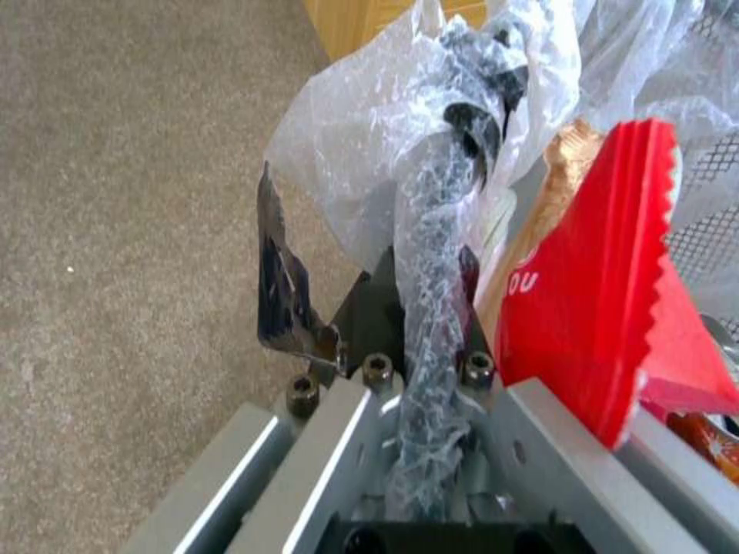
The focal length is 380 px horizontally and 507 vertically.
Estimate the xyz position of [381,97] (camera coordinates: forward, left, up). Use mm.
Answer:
(121, -4, 44)

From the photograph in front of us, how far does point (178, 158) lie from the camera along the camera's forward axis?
433 millimetres

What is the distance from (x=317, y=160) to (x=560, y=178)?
8.6cm

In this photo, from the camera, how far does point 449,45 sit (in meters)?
0.12

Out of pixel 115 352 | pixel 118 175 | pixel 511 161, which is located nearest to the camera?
pixel 511 161

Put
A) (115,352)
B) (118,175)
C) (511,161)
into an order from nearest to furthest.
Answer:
1. (511,161)
2. (115,352)
3. (118,175)

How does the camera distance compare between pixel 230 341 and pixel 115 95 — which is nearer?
pixel 230 341

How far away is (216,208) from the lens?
1.385 feet

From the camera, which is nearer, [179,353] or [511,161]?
[511,161]

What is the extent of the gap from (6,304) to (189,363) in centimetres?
16.8

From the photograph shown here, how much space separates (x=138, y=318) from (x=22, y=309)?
99 millimetres

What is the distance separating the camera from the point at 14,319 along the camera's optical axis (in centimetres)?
33.8

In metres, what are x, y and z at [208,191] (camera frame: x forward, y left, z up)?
(0.427, 0.185, 0.075)

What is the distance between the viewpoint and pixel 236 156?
1.482 feet

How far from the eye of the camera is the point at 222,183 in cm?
43.5

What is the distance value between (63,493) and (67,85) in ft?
1.14

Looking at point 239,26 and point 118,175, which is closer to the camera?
point 118,175

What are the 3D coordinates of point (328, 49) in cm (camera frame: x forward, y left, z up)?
(53.8, 6.0, 24.7)

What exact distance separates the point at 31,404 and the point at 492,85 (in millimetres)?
405

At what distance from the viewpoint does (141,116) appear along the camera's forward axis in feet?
1.45

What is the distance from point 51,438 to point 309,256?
10.33 inches

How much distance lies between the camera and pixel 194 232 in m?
0.41

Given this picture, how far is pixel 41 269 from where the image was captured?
0.36 m
